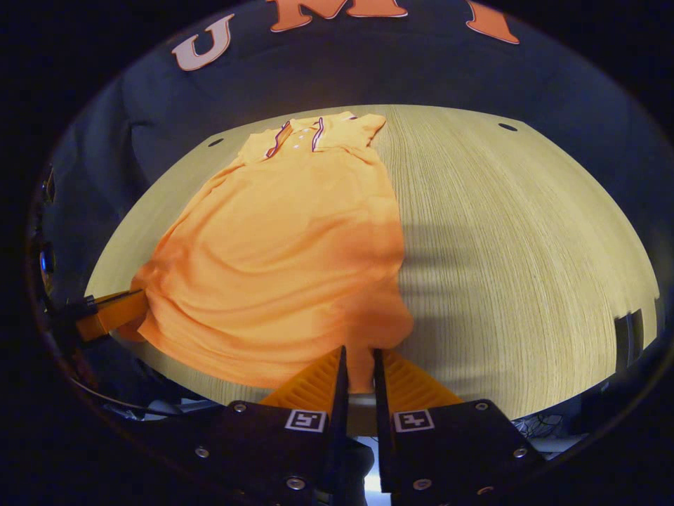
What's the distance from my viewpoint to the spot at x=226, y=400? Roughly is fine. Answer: Looks like 12 cm.
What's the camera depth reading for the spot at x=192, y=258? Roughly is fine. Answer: Around 21 cm.
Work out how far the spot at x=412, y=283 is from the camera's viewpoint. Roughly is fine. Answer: Depth: 16 cm.
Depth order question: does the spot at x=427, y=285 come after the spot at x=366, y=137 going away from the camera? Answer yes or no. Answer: No.
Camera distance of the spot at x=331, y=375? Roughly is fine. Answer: Roughly 10 cm from the viewpoint.
